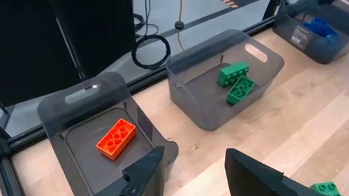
physical length of the orange block located at column 116, row 137	0.069 m.
distance from camera to the orange block located at column 116, row 137	0.364 m.
the orange block located at column 116, row 137 grasp width	0.038 m.
